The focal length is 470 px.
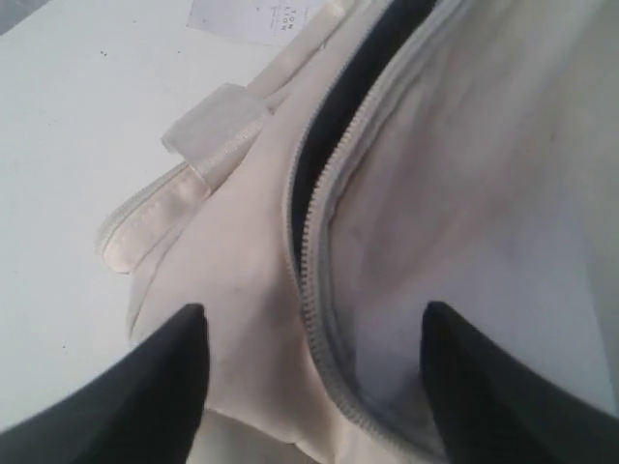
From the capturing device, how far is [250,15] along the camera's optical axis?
0.401 m

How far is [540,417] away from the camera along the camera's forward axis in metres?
0.070

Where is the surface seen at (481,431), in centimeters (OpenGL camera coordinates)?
(3.0, -3.8, -8.4)

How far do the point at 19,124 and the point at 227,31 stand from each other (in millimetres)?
180

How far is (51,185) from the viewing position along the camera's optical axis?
14.18 inches

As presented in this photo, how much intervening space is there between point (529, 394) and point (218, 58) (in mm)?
364

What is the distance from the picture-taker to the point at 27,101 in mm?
384

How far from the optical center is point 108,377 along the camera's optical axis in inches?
3.20

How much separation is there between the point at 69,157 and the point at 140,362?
0.324 m

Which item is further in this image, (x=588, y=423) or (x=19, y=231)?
(x=19, y=231)

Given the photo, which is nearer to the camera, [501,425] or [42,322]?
[501,425]

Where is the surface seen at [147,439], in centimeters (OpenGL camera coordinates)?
(-2.7, -3.8, -8.0)

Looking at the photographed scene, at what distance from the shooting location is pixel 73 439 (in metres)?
0.064

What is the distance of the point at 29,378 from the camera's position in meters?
0.320

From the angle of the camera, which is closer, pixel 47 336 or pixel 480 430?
pixel 480 430

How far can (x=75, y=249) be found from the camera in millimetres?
344

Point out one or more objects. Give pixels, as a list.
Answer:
- main zipper [307, 262]
